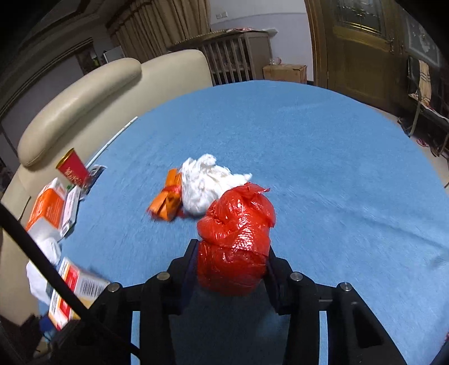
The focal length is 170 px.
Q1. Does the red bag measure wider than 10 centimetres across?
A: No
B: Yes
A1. A: No

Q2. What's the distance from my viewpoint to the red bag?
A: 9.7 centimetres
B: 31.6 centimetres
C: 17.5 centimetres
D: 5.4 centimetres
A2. A: 9.7 centimetres

